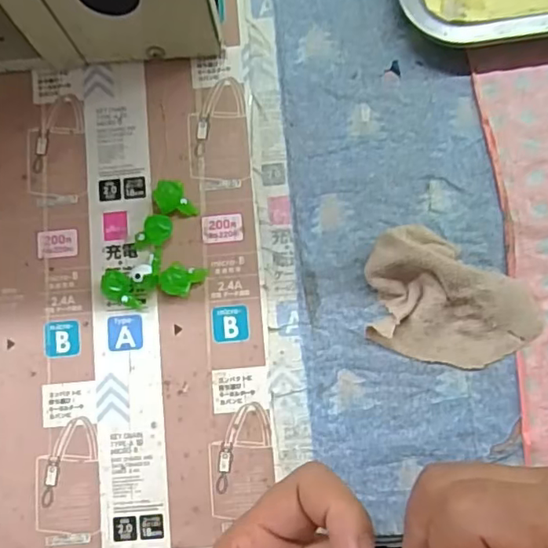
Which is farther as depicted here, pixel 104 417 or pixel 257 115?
pixel 257 115

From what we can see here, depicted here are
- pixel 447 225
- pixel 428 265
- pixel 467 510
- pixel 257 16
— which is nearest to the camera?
pixel 467 510

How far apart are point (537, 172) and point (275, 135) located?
0.494 feet

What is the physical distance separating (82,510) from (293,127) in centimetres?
24.7

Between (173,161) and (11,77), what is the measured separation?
0.115 meters

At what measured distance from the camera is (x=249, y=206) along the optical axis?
331mm

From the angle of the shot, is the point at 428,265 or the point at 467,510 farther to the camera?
the point at 428,265

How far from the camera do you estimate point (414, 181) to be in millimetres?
325

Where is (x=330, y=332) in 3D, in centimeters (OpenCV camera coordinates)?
(3.1, 3.3, 30.9)

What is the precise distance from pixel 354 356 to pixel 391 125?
0.447ft

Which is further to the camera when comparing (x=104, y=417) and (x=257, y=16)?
(x=257, y=16)

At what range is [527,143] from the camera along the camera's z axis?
32.3 centimetres

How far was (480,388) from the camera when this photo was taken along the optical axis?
0.978 ft

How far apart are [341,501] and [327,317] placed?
11.8 centimetres

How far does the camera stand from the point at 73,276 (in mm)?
331

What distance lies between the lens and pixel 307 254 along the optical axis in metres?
0.321

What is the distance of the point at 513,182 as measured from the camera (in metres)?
0.317

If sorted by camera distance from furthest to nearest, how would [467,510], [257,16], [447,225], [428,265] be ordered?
[257,16] > [447,225] > [428,265] > [467,510]

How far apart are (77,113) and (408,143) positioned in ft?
0.647

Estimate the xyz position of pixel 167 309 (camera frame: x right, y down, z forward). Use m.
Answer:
(-0.060, 0.021, 0.321)

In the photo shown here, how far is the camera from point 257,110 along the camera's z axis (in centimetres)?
34.3

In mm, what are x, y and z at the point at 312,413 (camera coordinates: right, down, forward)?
(21, 77, 301)

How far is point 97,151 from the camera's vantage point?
34.6 cm
